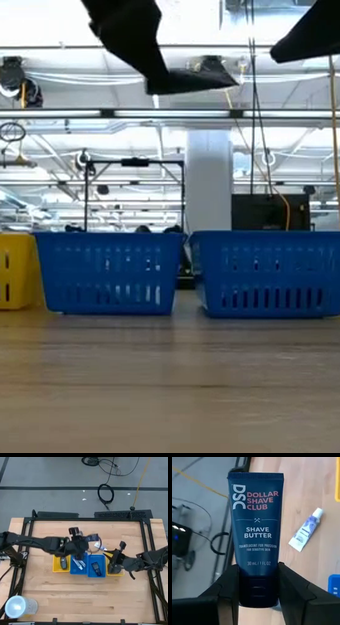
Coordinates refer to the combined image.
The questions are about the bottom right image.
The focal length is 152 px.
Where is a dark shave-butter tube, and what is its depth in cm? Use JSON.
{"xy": [255, 526], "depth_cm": 10.5}
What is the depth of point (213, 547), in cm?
170.4
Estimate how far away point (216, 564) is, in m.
1.89
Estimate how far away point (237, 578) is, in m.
0.08
